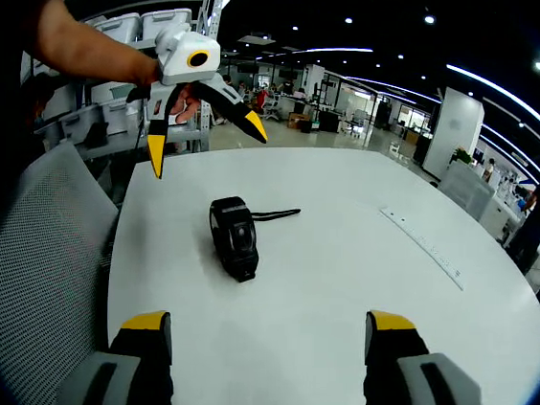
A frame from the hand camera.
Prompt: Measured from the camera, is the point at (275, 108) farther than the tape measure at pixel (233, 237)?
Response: yes

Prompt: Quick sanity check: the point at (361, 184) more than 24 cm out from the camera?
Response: yes

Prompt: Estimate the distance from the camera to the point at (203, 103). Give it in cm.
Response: 92 cm

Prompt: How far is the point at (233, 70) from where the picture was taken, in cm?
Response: 522 cm

